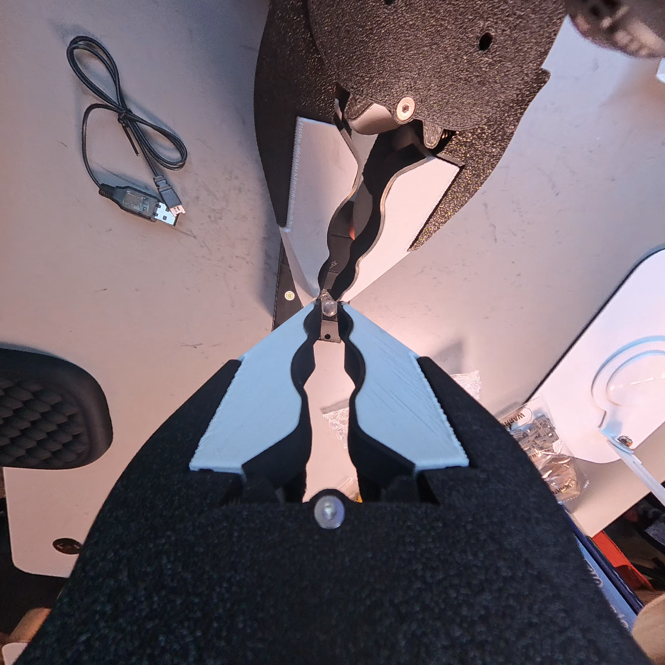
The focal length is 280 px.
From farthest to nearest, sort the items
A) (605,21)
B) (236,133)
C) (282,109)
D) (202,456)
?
1. (236,133)
2. (282,109)
3. (202,456)
4. (605,21)

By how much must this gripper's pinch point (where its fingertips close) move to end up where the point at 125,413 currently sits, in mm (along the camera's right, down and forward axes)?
(-203, 93, 121)

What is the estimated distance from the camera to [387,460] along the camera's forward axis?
0.219 ft

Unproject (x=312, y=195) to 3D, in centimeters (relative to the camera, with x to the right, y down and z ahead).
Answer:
(-0.8, -5.5, 11.2)

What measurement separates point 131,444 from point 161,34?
0.336 metres

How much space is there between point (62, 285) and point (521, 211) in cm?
36.0

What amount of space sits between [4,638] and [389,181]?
282.9 cm

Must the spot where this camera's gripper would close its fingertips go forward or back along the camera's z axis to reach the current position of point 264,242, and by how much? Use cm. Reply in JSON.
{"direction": "forward", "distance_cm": 6.1}

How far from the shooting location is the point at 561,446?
30.4 centimetres

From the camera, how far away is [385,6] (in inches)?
2.81

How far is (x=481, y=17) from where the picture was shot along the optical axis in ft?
0.246

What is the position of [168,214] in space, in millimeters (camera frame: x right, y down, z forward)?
(-114, -82, 194)

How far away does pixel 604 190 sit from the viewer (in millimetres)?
210

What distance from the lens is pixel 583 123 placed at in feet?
0.627

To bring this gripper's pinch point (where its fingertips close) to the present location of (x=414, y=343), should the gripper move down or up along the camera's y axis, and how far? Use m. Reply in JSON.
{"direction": "down", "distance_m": 0.024}

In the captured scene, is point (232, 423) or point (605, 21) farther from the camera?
point (232, 423)

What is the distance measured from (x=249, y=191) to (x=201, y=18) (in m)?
0.089

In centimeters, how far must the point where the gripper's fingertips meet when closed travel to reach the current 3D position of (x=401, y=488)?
10.6

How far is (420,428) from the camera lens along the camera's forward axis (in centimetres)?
7.2

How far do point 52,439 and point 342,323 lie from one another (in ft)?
1.026

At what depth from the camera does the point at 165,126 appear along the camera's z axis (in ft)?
0.589

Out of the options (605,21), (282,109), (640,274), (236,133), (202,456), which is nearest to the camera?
(605,21)

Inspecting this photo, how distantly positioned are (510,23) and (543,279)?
21.3cm

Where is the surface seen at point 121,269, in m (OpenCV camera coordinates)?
(-0.163, -0.049, 0.216)

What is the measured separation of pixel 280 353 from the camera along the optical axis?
0.322 ft

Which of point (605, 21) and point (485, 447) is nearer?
point (605, 21)

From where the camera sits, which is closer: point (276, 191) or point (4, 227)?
point (276, 191)
